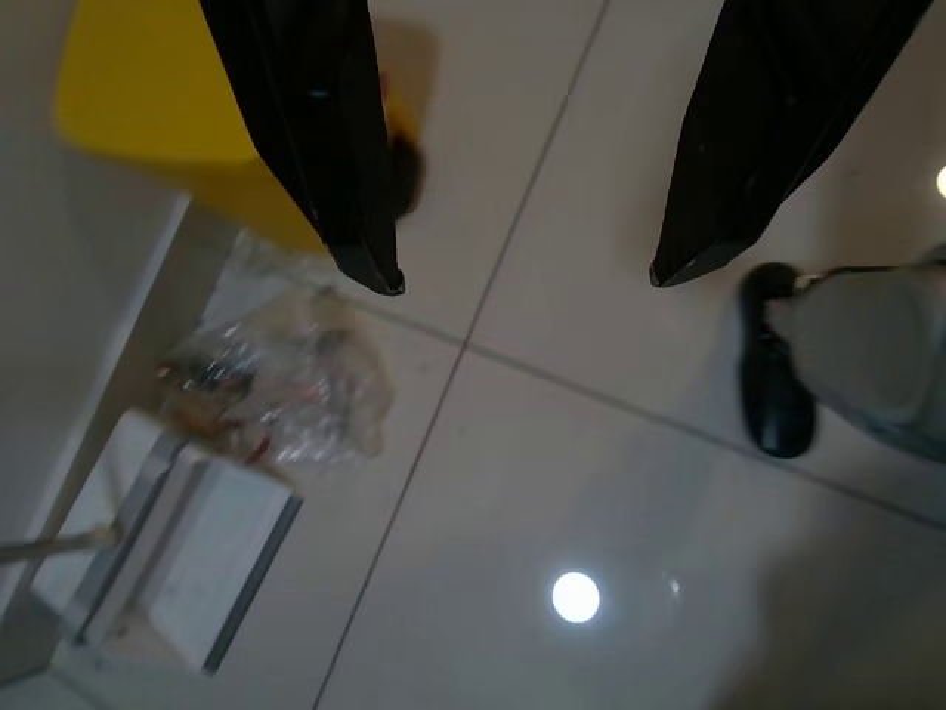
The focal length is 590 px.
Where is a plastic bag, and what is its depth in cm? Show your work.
Location: (287, 385)
Opposite edges: (198, 434), (376, 352)
Size in pixels = √((376 - 198)² + (434 - 352)²) = 196 px
Actual size ≈ 21.7 cm
Depth = focal length · actual size / size in pixels = 590 · 21.7 / 196 = 65.3 cm
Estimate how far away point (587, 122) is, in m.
0.676
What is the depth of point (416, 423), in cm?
65.9
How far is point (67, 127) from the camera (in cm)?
46.1
